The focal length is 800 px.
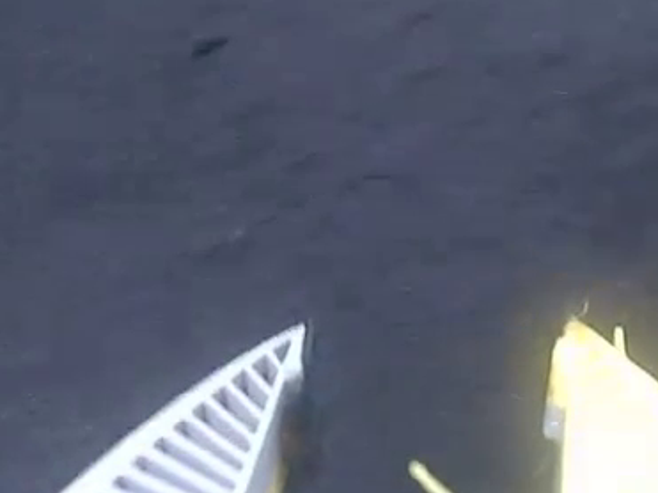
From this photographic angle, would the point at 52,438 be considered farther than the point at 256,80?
No

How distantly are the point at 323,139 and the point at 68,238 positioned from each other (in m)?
0.075

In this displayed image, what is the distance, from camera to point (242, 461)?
0.101 metres

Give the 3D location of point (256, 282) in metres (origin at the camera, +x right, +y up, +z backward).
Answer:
(-0.019, -0.009, -0.213)

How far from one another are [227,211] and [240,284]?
22 millimetres

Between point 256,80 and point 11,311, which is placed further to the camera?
point 256,80

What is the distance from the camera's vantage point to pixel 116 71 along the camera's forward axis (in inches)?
9.64

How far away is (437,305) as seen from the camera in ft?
0.697

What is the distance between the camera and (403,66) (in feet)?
0.825

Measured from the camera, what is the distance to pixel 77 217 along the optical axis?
0.221m

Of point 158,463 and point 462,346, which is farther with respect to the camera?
point 462,346

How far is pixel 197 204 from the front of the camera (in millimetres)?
224

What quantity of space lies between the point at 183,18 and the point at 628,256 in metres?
0.154

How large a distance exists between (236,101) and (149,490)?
0.162 m

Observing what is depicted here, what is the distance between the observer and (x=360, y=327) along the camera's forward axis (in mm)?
209

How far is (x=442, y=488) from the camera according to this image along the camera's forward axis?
0.625 feet

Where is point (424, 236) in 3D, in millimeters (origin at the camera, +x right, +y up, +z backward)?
(27, 3, -222)

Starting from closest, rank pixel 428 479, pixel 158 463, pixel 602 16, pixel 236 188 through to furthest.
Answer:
1. pixel 158 463
2. pixel 428 479
3. pixel 236 188
4. pixel 602 16

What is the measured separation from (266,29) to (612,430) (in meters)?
0.189

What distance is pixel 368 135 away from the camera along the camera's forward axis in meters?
0.238

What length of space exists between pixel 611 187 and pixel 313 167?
0.088m

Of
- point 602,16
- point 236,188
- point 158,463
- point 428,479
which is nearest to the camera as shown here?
point 158,463

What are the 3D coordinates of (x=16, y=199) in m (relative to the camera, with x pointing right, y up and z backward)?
(-0.082, 0.013, -0.223)
